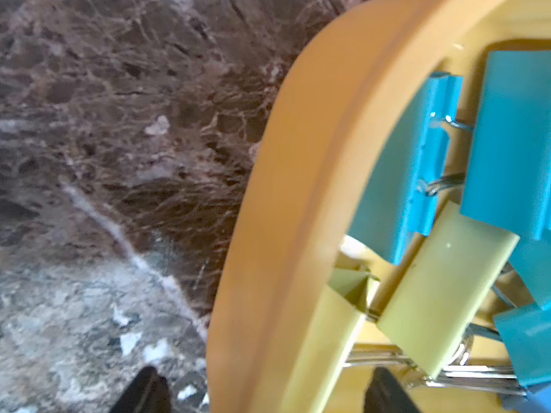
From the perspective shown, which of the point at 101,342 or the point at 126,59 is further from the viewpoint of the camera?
the point at 101,342

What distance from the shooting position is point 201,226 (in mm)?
128

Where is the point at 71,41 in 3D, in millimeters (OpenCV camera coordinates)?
(-51, -38, 97)

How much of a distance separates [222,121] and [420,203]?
0.066m

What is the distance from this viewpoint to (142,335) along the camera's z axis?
137 mm

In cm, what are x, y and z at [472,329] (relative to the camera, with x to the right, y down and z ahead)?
(7.8, 4.5, 17.2)

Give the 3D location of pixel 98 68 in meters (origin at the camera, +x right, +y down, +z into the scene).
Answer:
(-0.045, -0.033, 0.101)

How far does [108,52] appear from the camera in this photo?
10.0 cm

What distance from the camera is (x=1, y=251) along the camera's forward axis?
113mm

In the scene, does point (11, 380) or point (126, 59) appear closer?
point (126, 59)

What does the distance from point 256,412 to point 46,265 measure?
0.080m

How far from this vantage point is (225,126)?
0.386 ft

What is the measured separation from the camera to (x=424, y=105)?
0.352 feet

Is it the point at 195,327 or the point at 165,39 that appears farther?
the point at 195,327

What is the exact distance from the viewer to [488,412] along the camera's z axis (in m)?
0.192

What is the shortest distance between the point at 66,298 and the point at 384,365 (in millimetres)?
118

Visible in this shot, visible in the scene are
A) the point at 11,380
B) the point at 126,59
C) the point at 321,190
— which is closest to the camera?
the point at 321,190

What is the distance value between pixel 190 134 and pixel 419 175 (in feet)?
0.230

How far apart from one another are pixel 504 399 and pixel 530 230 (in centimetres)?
10.4

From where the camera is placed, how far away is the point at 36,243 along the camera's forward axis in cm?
11.4

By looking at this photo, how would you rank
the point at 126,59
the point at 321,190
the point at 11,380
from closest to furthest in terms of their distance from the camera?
the point at 321,190
the point at 126,59
the point at 11,380

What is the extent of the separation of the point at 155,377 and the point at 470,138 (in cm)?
11.4

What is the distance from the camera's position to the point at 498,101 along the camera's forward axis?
12.2 centimetres
